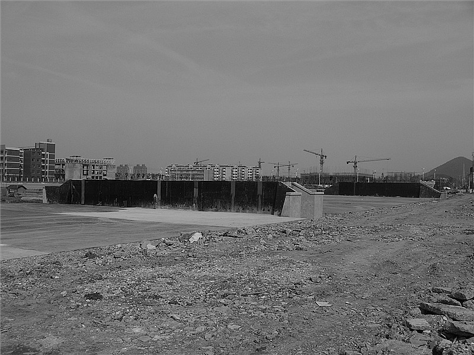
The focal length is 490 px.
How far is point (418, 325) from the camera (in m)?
5.755
